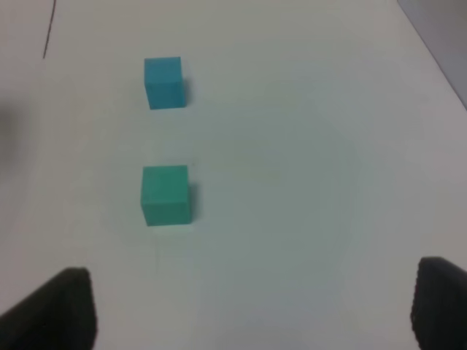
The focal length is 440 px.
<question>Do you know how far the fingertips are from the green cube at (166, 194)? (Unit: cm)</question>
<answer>27.1cm</answer>
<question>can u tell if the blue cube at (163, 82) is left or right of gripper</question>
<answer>left</answer>
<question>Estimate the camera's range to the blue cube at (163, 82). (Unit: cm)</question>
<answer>47.3cm</answer>
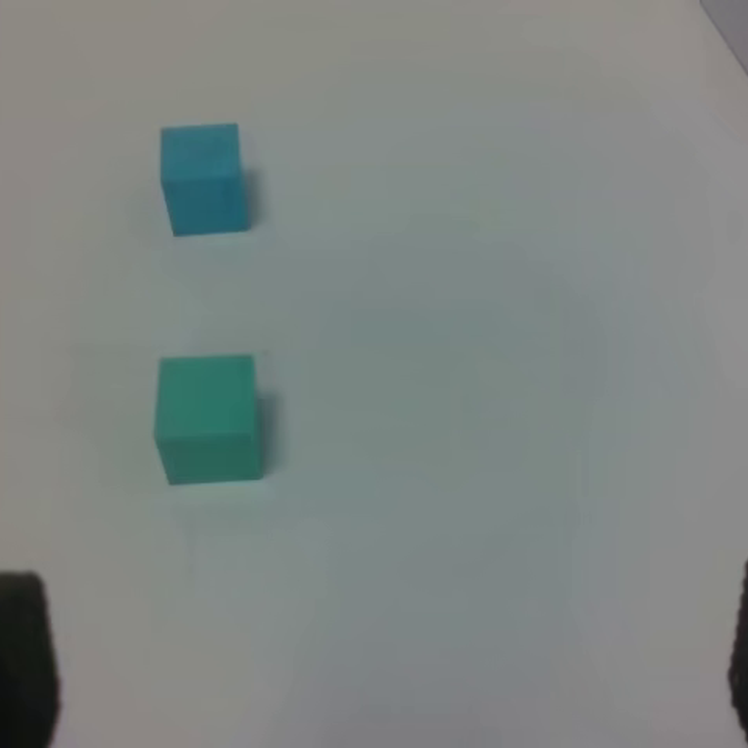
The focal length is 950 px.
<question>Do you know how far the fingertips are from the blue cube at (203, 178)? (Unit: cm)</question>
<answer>38.3cm</answer>
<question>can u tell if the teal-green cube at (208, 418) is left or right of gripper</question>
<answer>left</answer>
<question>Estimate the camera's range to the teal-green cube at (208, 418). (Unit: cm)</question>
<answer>38.3cm</answer>
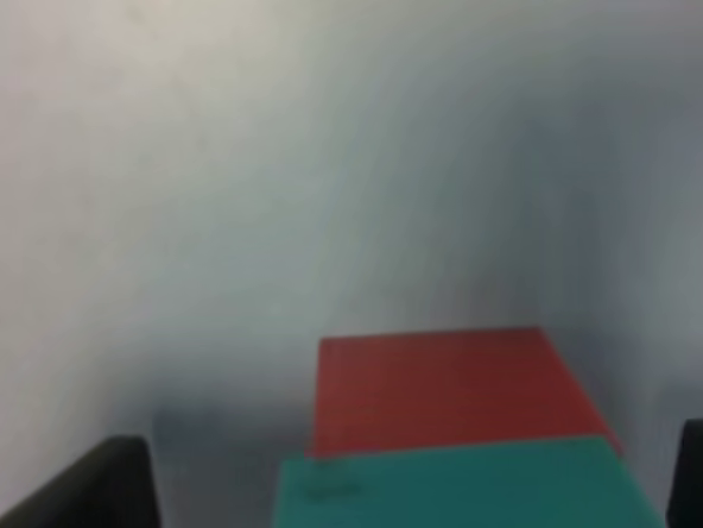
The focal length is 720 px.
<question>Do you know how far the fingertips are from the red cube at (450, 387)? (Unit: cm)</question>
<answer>1.8cm</answer>
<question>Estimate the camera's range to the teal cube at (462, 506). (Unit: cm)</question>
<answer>8.4cm</answer>
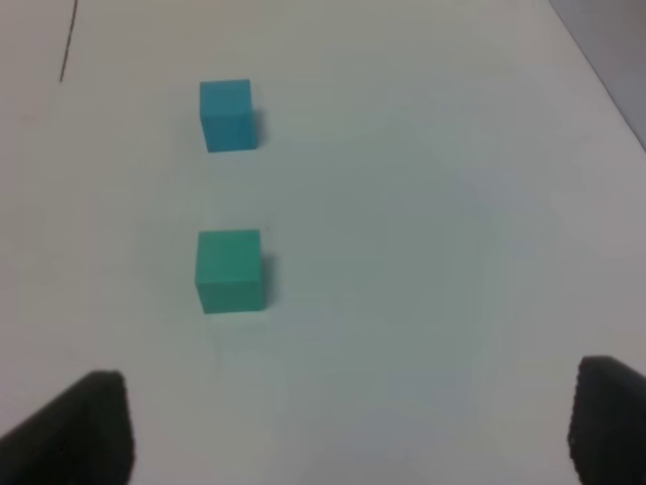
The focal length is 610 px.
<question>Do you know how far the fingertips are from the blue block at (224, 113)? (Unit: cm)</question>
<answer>38.4cm</answer>
